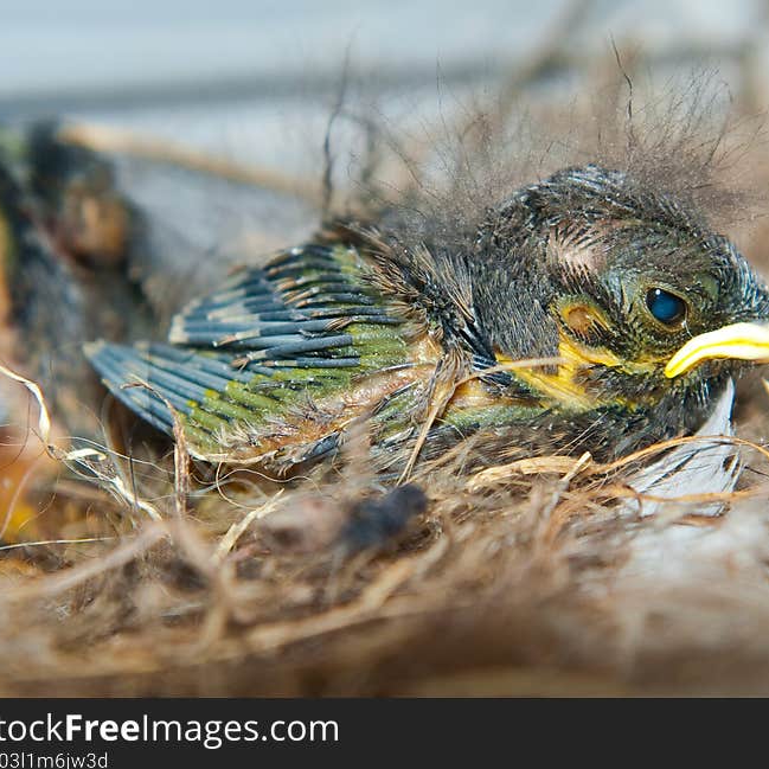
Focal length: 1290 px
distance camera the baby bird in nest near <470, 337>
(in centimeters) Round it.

about 11 centimeters

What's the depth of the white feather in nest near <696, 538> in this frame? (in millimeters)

about 100 millimeters

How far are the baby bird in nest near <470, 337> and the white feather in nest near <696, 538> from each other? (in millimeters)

about 26 millimeters

